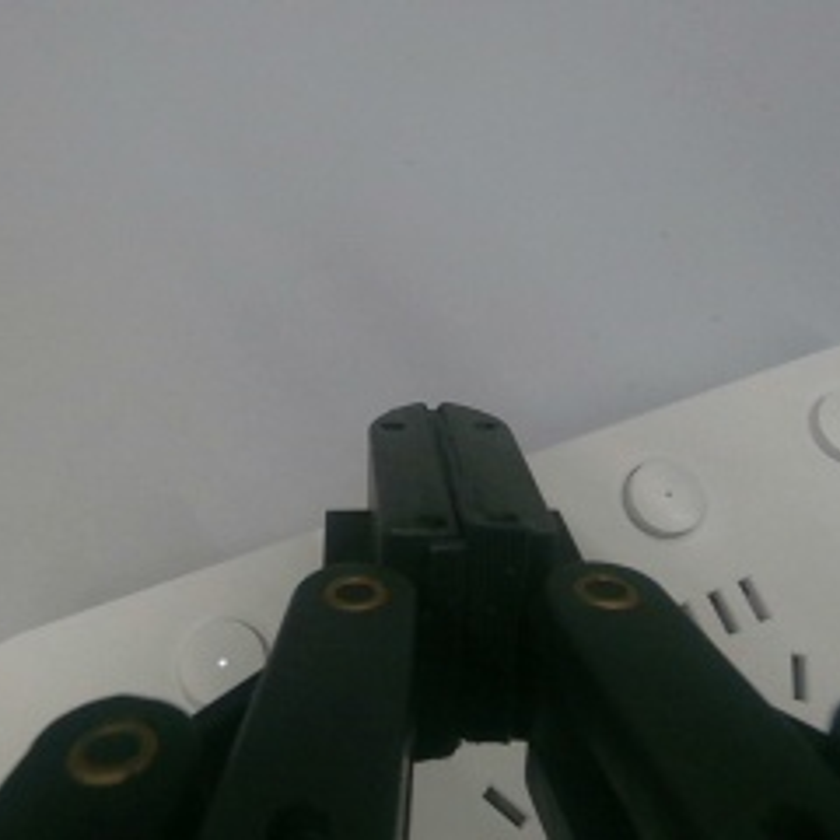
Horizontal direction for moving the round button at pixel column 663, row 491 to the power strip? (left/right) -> right
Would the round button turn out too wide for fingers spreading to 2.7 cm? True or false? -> false
